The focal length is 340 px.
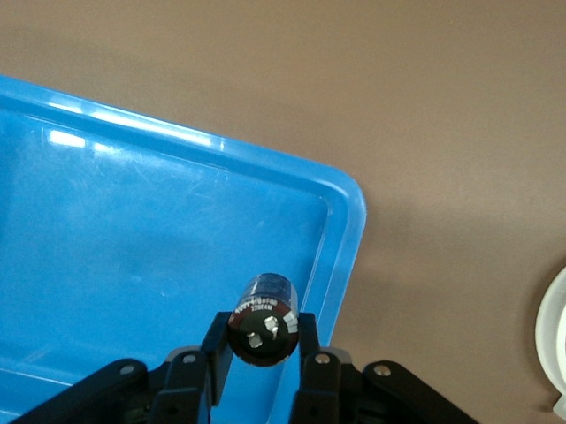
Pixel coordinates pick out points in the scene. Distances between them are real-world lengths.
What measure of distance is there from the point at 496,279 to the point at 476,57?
0.192 meters

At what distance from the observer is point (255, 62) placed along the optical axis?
0.908 ft

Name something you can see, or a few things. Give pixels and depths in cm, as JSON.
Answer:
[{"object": "capacitor", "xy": [263, 329], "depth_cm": 14.2}]

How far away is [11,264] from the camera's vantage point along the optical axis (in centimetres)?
28.5

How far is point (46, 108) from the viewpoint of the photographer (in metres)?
0.248

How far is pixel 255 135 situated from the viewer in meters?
0.283

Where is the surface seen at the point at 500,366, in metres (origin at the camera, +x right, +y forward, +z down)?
(0.198, 0.313, 0.139)

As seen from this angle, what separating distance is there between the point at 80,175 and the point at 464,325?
0.357 m

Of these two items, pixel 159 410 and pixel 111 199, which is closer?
pixel 159 410

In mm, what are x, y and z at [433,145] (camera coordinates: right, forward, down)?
(125, 289, -60)

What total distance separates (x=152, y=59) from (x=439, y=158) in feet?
0.821

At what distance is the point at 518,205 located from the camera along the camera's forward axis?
0.298 m

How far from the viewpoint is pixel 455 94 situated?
286mm

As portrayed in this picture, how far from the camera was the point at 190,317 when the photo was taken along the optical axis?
11.63 inches

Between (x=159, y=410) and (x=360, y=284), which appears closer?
(x=159, y=410)

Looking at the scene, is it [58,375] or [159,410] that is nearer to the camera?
[159,410]

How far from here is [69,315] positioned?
0.291 m

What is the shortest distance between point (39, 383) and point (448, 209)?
0.384 m
